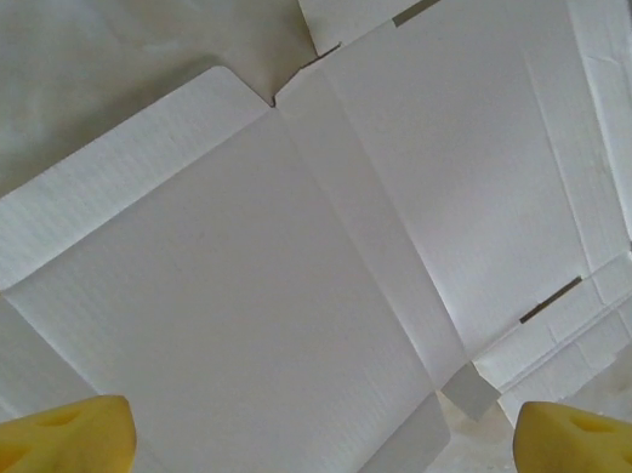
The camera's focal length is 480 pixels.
I want to know how far pixel 63,153 is from the camera. (in cm)
18 centimetres.
Give the depth of pixel 218,227 relative to the camera. (in cm)
21 centimetres.
Need depth of pixel 199,324 from the camera. (in cm)
22 centimetres.
Which one is closer up, pixel 516,272 or pixel 56,81?
Pixel 56,81.
I need the actual distance from pixel 56,81 to pixel 199,324, not the on-screen one. (in cm)
11 centimetres.
What depth would a depth sensor at the camera report for pixel 168,74, in cm?
19 centimetres.
Tell me how far into the scene pixel 102,266 sits, measured from the camera. (in cm)
20 centimetres.
Tell me how far it is between pixel 102,266 and pixel 516,272. (in cm)
24 centimetres.
